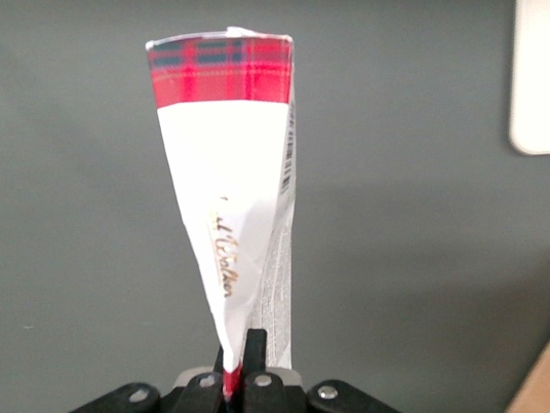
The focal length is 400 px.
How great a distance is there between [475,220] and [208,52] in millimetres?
580

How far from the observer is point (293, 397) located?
11.4 cm

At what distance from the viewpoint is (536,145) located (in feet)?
1.867

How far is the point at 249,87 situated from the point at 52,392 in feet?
2.567

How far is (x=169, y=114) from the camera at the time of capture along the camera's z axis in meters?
0.121

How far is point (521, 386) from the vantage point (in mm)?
627

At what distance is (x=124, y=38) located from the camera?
58.6 cm

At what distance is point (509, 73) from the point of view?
0.560 metres

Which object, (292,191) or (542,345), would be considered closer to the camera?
(292,191)

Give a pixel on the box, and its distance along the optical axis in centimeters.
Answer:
(237, 192), 12.2 centimeters

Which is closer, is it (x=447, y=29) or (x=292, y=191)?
(x=292, y=191)

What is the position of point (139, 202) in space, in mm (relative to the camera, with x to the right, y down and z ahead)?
(-214, -5, 625)

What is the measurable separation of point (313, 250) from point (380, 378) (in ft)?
0.801

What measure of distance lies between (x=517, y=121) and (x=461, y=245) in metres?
0.191

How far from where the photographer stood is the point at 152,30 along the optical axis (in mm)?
581

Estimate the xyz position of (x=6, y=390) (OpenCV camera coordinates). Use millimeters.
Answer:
(-482, 331, 695)

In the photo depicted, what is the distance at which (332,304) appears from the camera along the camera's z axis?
2.069 feet

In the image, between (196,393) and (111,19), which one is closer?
(196,393)
